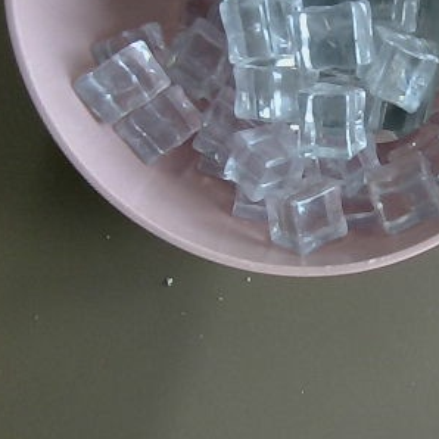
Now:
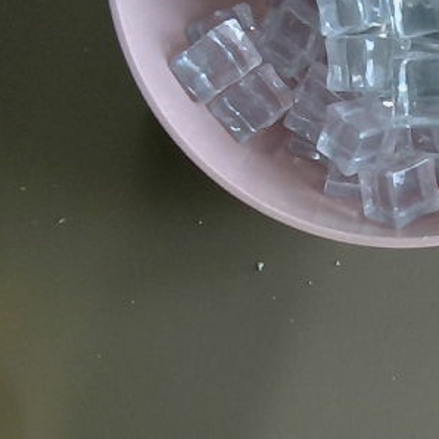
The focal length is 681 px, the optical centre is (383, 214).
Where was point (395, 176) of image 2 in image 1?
[300, 205]
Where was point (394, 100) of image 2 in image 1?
[301, 129]
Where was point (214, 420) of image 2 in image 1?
[119, 437]
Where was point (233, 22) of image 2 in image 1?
[140, 44]
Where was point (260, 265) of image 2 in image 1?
[169, 281]
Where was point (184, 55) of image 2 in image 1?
[90, 76]
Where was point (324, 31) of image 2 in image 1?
[232, 59]
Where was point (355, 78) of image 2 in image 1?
[262, 108]
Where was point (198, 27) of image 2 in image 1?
[105, 45]
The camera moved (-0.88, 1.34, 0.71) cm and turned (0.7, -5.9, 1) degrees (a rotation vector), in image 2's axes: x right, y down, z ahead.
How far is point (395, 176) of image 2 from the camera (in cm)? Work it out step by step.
Match in image 1: (300, 205)
Lens distortion: small
Corrected for the turn = (300, 205) rotated by (-0.7, 5.9, -1) degrees = (370, 214)
Parallax in y = 214 - 176 = 38 px
Pixels from centre = 214 - 214 = 0 px
Depth = (focal length * move down - pixels from centre * move ahead) / parallax = (681 * 1.34 - 0 * 0.71) / 38 = (912.54 - 0) / 38 = 912.54 / 38 = 24.0 cm
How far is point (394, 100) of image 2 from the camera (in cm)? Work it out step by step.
Match in image 1: (301, 129)
Lens distortion: small
Corrected for the turn = (301, 129) rotated by (-0.7, 5.9, -1) degrees = (370, 139)
Parallax in y = 139 - 100 = 39 px
Pixels from centre = 139 - 214 = -75 px
Depth = (focal length * move down - pixels from centre * move ahead) / parallax = (681 * 1.34 - (-75) * 0.71) / 39 = (912.54 - (-53.25)) / 39 = 965.79 / 39 = 24.8 cm
